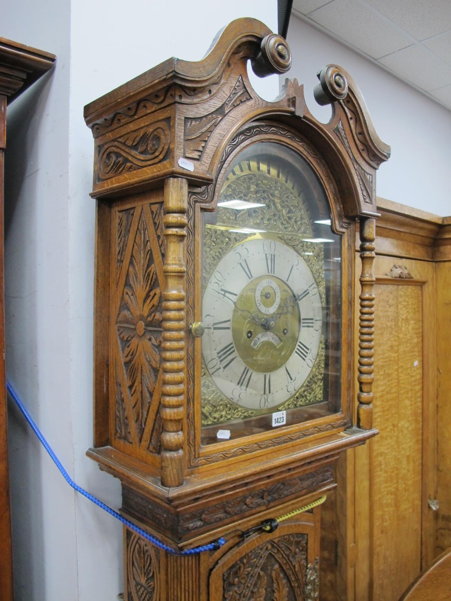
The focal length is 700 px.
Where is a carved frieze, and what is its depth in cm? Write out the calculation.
Location: (225, 506)
Opposite edges: (126, 510), (331, 481)
Span in pixels = √((331 − 126)² + (510 − 481)²) = 207 px
Physical span ≈ 32.7 cm
Distance from the camera = focal length × physical span / span in pixels = 700 × 32.7 / 207 = 110.6 cm
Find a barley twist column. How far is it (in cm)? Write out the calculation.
Location: (174, 334)
Opposite edges: (172, 485), (177, 178)
Span in pixels = √((177 − 172)² + (485 − 178)²) = 307 px
Physical span ≈ 42.7 cm
Distance from the camera = focal length × physical span / span in pixels = 700 × 42.7 / 307 = 97.4 cm
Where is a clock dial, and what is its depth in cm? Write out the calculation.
Location: (267, 296)
Opposite edges: (263, 430), (275, 144)
Span in pixels = √((275 − 263)² + (430 − 144)²) = 286 px
Physical span ≈ 46.9 cm
Distance from the camera = focal length × physical span / span in pixels = 700 × 46.9 / 286 = 114.8 cm
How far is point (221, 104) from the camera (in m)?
1.020
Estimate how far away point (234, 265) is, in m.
1.095
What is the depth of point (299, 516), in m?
1.230
